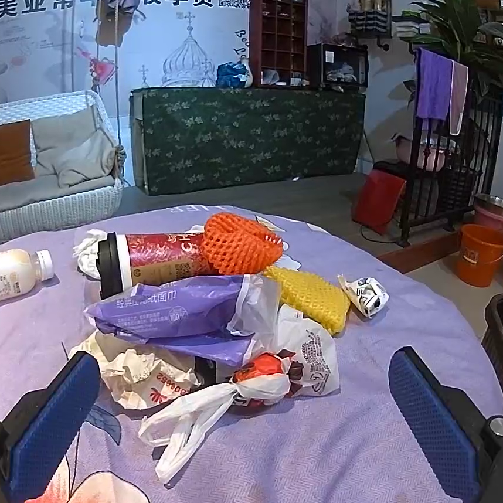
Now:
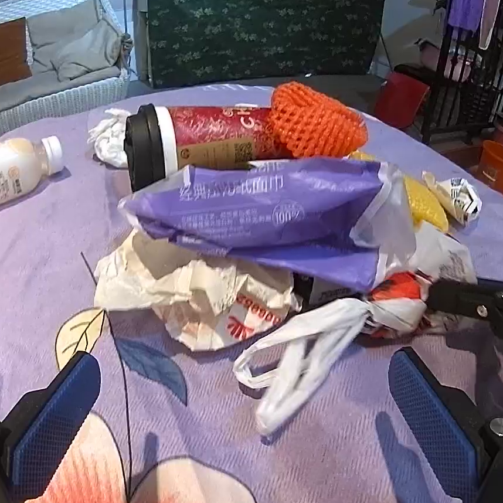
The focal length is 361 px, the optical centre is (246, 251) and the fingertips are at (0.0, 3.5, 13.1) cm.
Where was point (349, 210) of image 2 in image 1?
[224, 310]
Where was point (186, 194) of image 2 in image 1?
[120, 303]
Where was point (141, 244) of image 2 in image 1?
[102, 338]
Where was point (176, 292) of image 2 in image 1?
[115, 369]
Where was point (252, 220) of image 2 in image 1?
[157, 320]
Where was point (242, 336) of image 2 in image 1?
[159, 401]
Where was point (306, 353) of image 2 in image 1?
[193, 423]
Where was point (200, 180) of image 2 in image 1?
[143, 293]
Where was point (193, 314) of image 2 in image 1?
[127, 385]
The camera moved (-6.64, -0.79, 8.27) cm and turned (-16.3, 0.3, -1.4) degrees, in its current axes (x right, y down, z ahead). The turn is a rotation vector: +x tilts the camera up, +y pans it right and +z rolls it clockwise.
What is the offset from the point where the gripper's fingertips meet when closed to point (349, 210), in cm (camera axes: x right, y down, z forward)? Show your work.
Same point in image 1: (224, 310)
Lens distortion: small
Without the rotation = (224, 310) rotated by (16.3, -0.3, 1.4) degrees = (222, 206)
Parallax in x = 222 − 349 = -127 px
Pixels from centre = 222 − 246 = -24 px
Depth = (focal length × move right − pixels from centre × move ahead) ÷ parallax = (361 × (-6.64) − (-24) × 8.27) ÷ (-127) = (-2397.04 − (-198.48)) ÷ (-127) = -2198.56 ÷ (-127) = 17.3 cm
Right of the camera ≈ 5.1 cm
Down from the camera ≈ -2.0 cm
Offset = (right, down, depth) − fingertips = (5.1, -2.0, 17.3) − (0.0, 3.5, 13.1) = (5.1, -5.5, 4.2) cm
If I closed now, would that point be between the fingertips? no
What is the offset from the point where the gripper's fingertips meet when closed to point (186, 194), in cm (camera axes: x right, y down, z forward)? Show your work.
Same point in image 1: (120, 303)
Lens distortion: too large to triangulate
Estimated depth ≈ 18.3 cm
Right of the camera = (x − centre x) × depth ÷ focal length = (186 − 246) × 18.3 ÷ 361 = -3.0 cm
Down from the camera = (y − centre y) × depth ÷ focal length = (194 − 251) × 18.3 ÷ 361 = -2.9 cm
Offset = (right, down, depth) − fingertips = (-3.0, -2.9, 18.3) − (0.0, 3.5, 13.1) = (-3.0, -6.4, 5.2) cm
If I closed now, would that point be between the fingertips? no
